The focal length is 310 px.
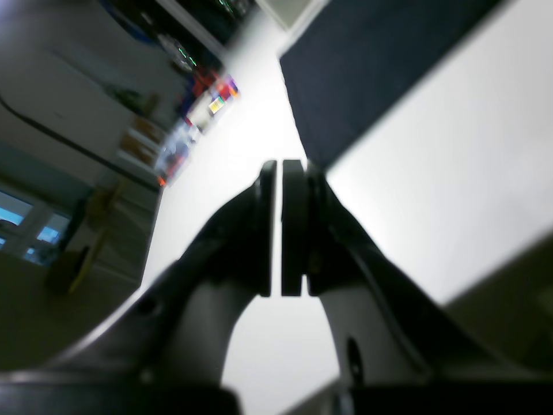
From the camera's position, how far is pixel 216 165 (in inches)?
30.73

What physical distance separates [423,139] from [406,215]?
0.264 ft

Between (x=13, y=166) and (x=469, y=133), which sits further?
(x=13, y=166)

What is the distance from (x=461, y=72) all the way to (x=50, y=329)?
241.9cm

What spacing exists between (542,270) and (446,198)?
83 millimetres

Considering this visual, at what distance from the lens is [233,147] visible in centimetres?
74.9

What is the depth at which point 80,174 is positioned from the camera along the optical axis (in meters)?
2.822

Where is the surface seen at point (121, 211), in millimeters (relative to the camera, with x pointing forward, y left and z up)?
(2794, 1354, -39)

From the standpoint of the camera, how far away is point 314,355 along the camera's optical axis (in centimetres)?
27.0

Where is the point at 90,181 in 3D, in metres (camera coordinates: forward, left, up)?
(2.850, 1.653, 0.227)

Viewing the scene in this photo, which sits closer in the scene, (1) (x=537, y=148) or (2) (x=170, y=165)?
(1) (x=537, y=148)

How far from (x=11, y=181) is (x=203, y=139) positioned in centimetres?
269.4

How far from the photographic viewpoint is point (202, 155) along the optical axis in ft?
3.096

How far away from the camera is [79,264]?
2.186m

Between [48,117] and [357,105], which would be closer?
[357,105]

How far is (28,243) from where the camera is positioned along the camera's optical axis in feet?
8.368

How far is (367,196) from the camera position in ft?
1.019
